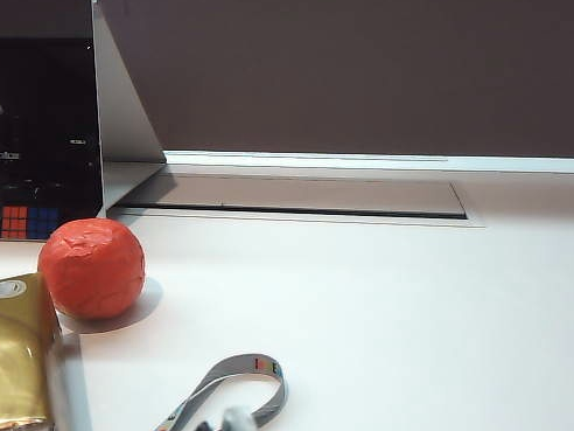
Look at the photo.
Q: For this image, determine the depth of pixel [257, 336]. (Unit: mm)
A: Pixel [257, 336] sits about 369 mm away.
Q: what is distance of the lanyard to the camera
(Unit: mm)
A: I'd say 338 mm.
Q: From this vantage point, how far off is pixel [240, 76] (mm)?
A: Close to 619 mm.
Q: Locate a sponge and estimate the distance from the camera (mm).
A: I can't tell, because I don't see any sponge.
